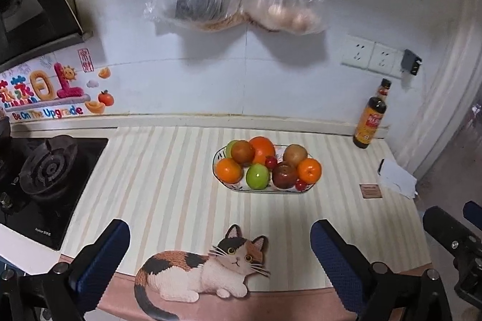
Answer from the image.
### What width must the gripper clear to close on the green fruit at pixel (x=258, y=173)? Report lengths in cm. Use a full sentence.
Width-wise, the green fruit at pixel (x=258, y=173) comes in at 5.5 centimeters.

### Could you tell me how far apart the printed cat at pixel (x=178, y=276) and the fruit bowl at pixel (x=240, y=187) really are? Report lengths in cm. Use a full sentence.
From the printed cat at pixel (x=178, y=276) to the fruit bowl at pixel (x=240, y=187) it is 25.6 centimeters.

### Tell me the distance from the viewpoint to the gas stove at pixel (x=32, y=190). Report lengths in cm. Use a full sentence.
The camera is separated from the gas stove at pixel (x=32, y=190) by 49.6 centimeters.

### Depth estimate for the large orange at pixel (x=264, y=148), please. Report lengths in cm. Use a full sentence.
The camera is separated from the large orange at pixel (x=264, y=148) by 53.7 centimeters.

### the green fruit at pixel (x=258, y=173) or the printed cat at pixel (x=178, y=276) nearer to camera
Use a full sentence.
Between the green fruit at pixel (x=258, y=173) and the printed cat at pixel (x=178, y=276), the one that comes first in depth is the printed cat.

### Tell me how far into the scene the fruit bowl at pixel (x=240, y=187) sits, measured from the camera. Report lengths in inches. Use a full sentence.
From the lens, the fruit bowl at pixel (x=240, y=187) is about 21.1 inches away.

